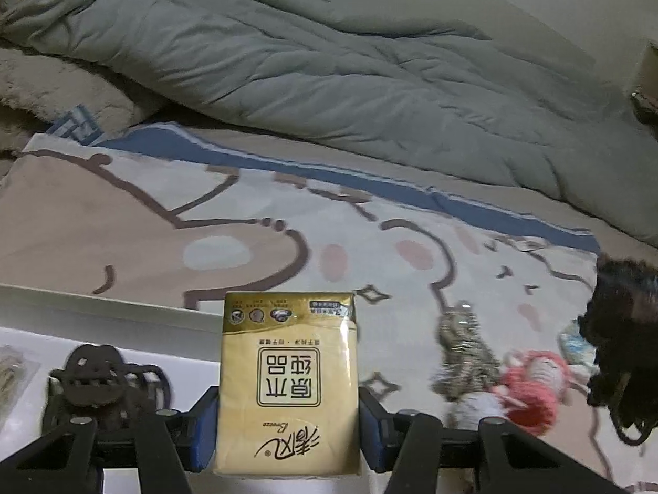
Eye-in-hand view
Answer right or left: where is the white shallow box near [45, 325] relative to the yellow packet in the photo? left
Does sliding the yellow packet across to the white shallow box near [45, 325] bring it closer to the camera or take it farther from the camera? farther
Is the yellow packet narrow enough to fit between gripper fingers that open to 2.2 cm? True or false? False
